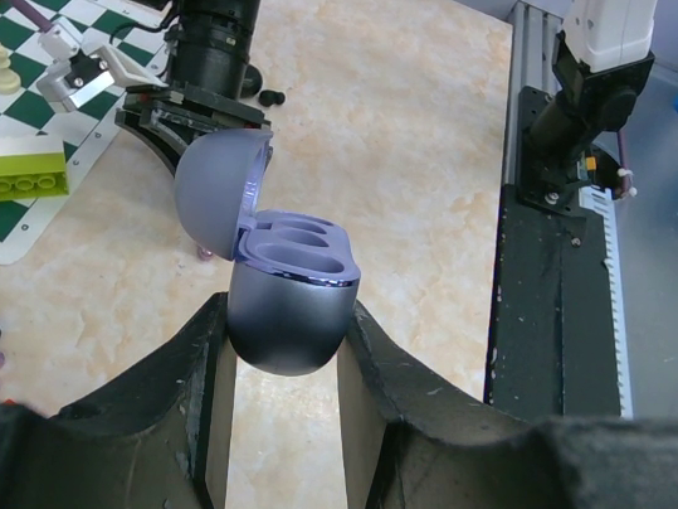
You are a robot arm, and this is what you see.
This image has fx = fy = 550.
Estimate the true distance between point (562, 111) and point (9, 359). approx. 56 centimetres
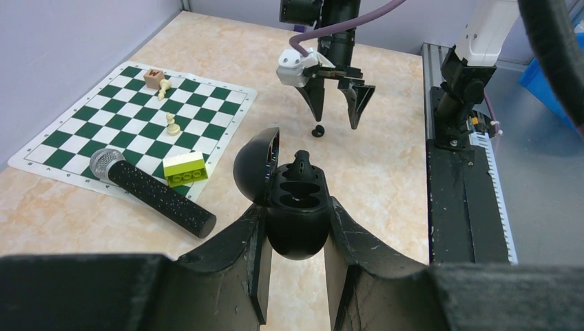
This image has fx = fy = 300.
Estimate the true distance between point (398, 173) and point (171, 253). approx. 40 centimetres
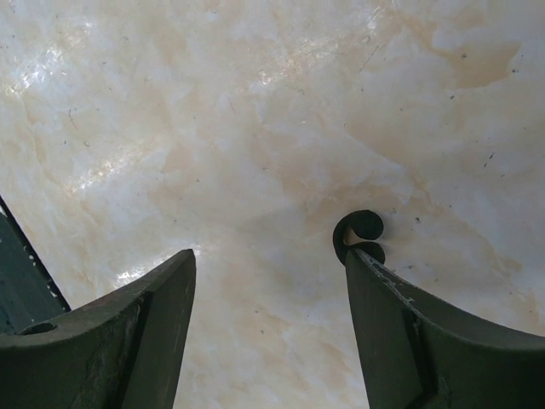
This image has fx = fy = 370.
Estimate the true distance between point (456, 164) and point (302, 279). approx. 9 centimetres
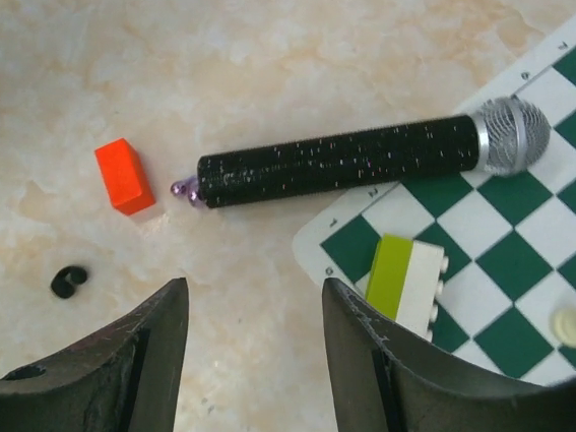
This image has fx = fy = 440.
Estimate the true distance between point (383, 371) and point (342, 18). approx. 35 centimetres
